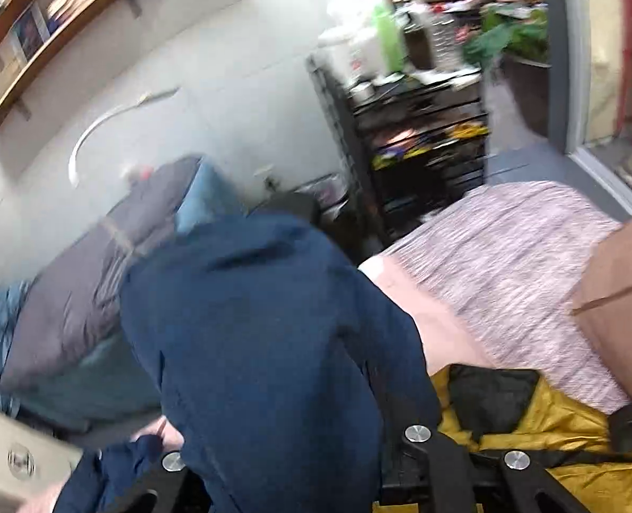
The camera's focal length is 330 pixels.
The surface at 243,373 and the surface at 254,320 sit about 14 mm from each other.
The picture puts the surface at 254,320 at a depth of 78 mm.
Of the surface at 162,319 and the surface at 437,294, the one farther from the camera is the surface at 437,294.
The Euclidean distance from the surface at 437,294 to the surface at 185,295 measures 380 mm.
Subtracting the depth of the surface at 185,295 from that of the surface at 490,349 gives 242 mm.
